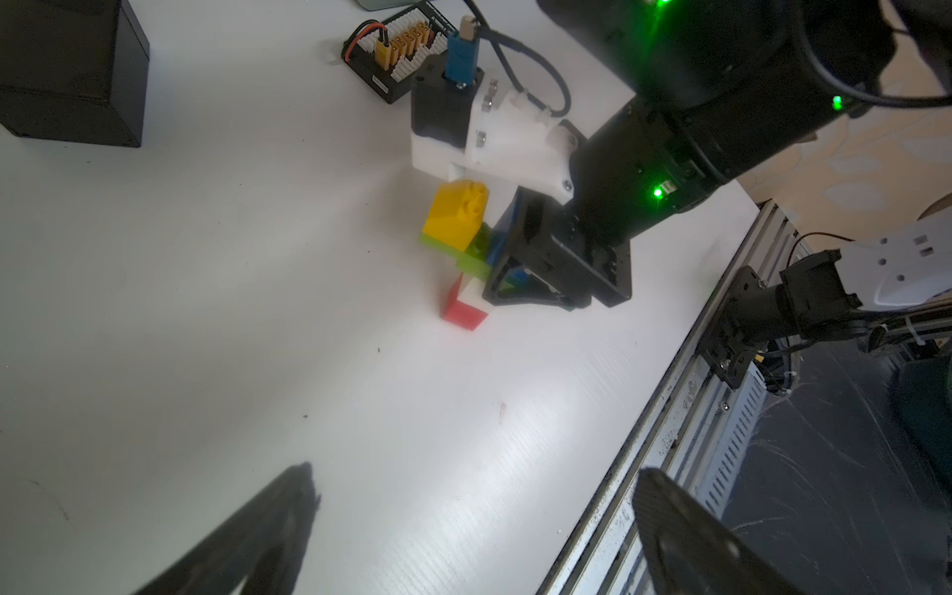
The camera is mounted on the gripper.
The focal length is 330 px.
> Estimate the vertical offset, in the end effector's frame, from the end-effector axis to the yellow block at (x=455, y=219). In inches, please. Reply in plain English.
In the gripper's frame, the vertical correction needed to align with the yellow block at (x=455, y=219) is 1.2 inches up.
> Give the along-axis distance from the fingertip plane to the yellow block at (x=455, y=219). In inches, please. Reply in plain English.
Measured along the approach axis, the fingertips are short of the yellow block at (x=455, y=219) by 6.1 inches.
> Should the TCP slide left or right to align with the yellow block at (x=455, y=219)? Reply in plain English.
In this image, the yellow block at (x=455, y=219) sits on the gripper's left.
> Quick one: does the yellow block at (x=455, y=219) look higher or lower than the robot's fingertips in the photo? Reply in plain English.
The yellow block at (x=455, y=219) is higher in the photo.
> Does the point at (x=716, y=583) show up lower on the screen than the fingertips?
Yes.
